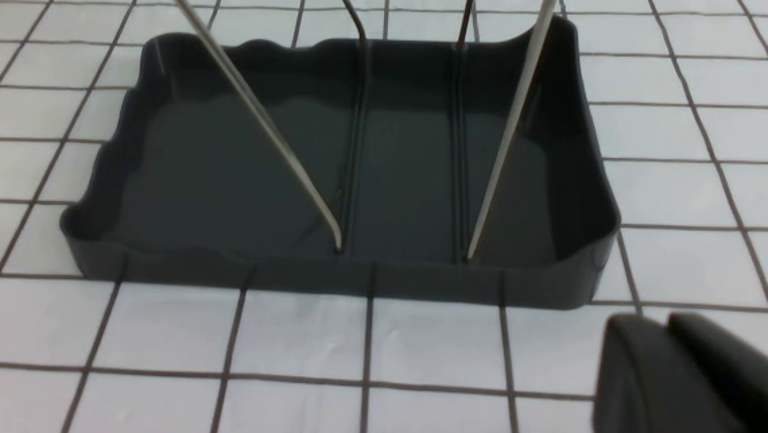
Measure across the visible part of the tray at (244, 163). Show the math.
Real size ≈ 22.0 cm
Edge pixels: (114, 134), (603, 166)
Size in pixels = √((603 - 114)² + (166 - 134)²) = 490 px
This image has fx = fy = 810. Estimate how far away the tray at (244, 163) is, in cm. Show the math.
Distance from the camera = focal length · real size / size in pixels = 810 · 22.0 / 490 = 36.4 cm
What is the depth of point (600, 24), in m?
0.46
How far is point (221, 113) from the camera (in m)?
0.40
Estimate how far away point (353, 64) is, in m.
0.42
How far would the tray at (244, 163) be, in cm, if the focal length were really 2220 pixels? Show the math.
Distance from the camera = focal length · real size / size in pixels = 2220 · 22.0 / 490 = 99.7 cm
